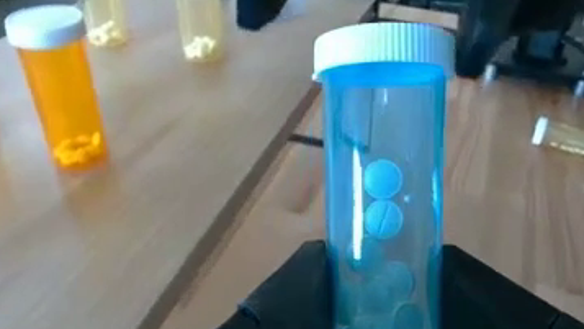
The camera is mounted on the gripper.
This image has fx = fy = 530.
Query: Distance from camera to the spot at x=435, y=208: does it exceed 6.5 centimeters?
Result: Yes.
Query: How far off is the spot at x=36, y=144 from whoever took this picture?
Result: 25.2 centimeters.
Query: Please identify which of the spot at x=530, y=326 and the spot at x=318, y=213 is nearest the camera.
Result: The spot at x=530, y=326.
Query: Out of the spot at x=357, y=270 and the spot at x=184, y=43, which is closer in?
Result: The spot at x=357, y=270.
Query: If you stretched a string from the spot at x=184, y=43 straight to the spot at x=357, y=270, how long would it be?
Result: 25.8 centimeters.
